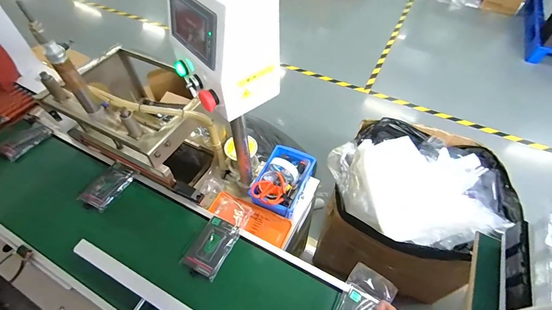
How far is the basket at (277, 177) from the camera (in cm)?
89.5
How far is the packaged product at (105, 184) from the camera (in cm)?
80.2
